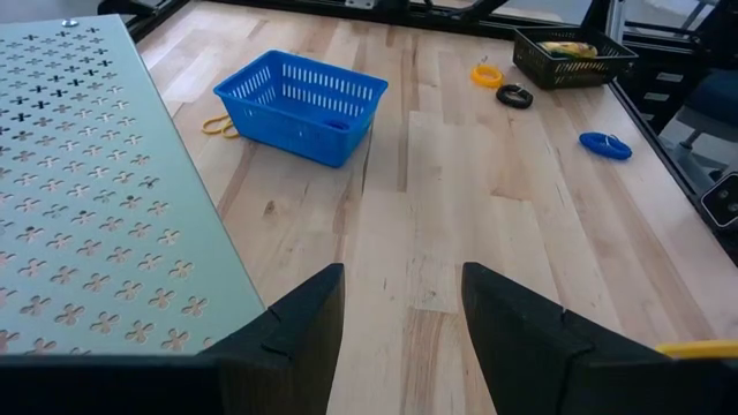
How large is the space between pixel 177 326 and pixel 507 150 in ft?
1.344

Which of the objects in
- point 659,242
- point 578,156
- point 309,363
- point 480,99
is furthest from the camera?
point 480,99

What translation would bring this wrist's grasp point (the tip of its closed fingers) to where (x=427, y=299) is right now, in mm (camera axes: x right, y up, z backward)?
(33, -50, -185)

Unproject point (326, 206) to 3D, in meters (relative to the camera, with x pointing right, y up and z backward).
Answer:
(-0.043, 0.004, -0.352)

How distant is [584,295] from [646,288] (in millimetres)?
62

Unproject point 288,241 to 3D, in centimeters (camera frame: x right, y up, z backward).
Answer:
(-7.1, -2.6, -32.0)

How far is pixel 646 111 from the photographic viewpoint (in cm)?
72.3

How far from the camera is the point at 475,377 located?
0.843 ft

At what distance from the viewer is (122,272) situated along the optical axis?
11.8cm

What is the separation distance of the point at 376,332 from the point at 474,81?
419mm

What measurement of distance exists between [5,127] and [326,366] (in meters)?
0.180

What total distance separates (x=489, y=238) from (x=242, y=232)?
0.221 meters

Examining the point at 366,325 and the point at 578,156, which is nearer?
the point at 366,325

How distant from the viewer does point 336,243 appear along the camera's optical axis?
32.3cm

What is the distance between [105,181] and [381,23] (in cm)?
61.9

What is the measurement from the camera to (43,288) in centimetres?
11.2

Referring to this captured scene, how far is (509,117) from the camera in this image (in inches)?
19.28

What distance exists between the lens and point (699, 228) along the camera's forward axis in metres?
0.378

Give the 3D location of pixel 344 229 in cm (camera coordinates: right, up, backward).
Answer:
(-2.5, -1.7, -33.4)

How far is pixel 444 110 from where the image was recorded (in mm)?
486

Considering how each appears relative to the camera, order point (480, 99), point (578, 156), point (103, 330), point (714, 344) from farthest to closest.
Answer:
point (480, 99) → point (578, 156) → point (714, 344) → point (103, 330)

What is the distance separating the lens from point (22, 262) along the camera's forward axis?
0.118m

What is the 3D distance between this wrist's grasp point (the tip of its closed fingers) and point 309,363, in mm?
48

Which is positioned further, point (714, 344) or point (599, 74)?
point (599, 74)

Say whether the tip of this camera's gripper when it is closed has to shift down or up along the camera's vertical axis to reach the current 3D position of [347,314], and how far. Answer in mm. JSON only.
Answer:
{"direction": "down", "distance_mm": 58}

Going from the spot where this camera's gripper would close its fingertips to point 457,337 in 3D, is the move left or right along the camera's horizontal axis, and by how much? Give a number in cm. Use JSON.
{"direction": "right", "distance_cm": 5.3}

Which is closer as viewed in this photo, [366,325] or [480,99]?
[366,325]
